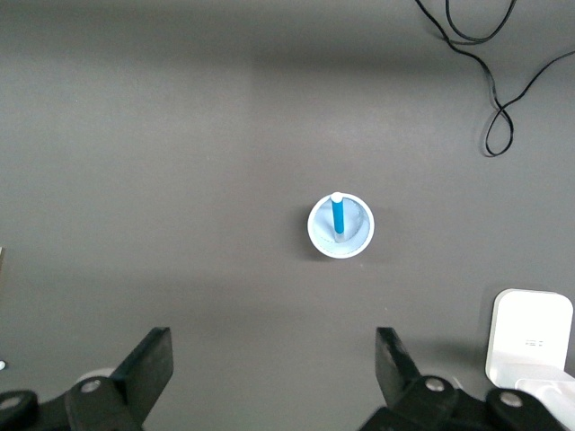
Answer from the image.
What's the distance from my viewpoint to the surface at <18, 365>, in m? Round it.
0.63
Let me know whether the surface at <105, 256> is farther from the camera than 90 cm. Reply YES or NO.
NO.
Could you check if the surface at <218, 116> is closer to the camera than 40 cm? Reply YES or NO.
NO.
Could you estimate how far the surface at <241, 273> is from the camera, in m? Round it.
0.59
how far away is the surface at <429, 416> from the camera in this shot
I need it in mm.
90
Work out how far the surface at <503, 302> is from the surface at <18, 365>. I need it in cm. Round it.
86
